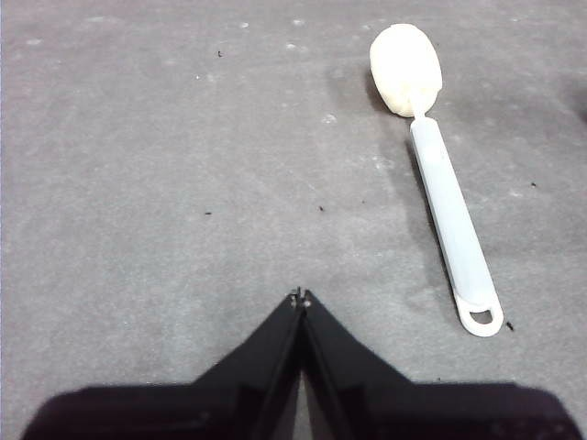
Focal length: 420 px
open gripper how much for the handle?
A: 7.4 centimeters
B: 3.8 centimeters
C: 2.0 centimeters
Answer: C
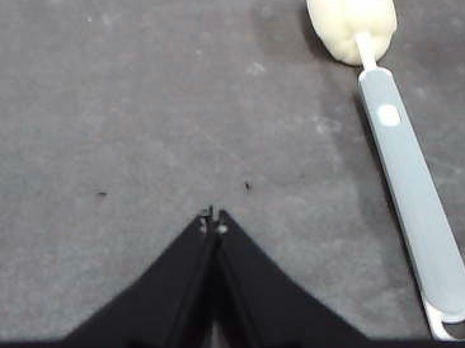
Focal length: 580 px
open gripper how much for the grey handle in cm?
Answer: 1.8 centimeters
